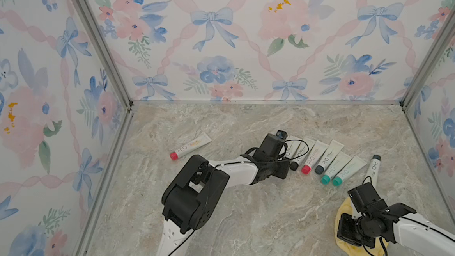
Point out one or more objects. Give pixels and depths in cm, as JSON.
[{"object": "dark green cap toothpaste tube", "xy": [335, 146], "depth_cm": 109.0}]
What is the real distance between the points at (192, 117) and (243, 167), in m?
0.538
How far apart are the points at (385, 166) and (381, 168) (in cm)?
2.7
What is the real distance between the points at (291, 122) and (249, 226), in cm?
45.8
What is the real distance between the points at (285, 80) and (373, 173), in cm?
48.7
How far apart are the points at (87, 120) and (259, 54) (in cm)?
64.2
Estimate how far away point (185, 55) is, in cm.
109.4
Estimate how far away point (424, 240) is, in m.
0.544
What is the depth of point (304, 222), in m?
0.911
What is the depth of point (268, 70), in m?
1.146
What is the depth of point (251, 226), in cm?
90.3
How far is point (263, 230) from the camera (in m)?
0.895
